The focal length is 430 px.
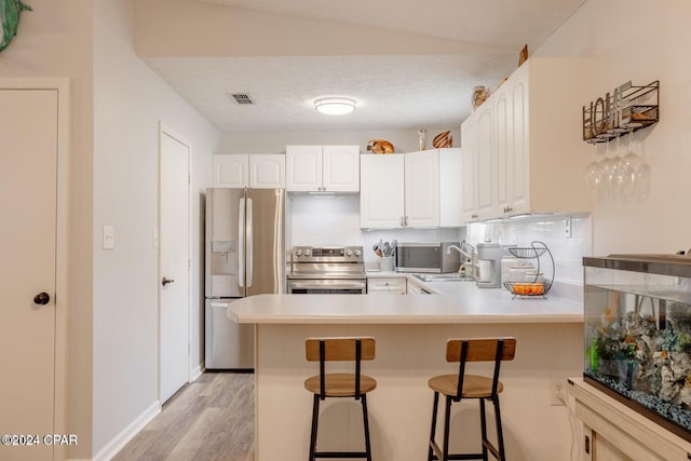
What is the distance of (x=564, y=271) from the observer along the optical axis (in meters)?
2.63

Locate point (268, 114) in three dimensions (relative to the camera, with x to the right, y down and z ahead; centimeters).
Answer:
(-78, -117, 441)

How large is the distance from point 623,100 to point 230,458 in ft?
9.19

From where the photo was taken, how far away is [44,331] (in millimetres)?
2426

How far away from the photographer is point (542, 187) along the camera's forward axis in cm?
232

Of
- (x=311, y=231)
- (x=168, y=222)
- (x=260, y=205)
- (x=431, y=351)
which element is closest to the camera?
(x=431, y=351)

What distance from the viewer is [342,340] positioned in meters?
1.85

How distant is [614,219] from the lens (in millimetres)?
2139

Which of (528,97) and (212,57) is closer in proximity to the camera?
(528,97)

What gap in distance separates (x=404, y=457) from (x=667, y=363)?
4.94 ft

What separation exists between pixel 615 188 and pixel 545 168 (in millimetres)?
343

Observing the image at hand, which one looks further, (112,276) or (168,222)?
(168,222)

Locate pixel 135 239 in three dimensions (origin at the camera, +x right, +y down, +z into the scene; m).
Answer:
(-1.43, 0.06, 2.96)

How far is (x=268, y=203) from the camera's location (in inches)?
171

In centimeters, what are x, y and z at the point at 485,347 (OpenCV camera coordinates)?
(60, 50, 187)

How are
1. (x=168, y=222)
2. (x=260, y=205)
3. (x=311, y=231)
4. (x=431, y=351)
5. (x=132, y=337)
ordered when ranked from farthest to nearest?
(x=311, y=231), (x=260, y=205), (x=168, y=222), (x=132, y=337), (x=431, y=351)

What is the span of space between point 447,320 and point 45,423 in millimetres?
2275

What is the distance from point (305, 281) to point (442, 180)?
5.83 ft

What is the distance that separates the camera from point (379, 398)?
233cm

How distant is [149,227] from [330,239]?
235 cm

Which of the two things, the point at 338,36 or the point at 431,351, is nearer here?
the point at 431,351

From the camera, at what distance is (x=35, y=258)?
243cm

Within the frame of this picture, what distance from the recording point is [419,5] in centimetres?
263
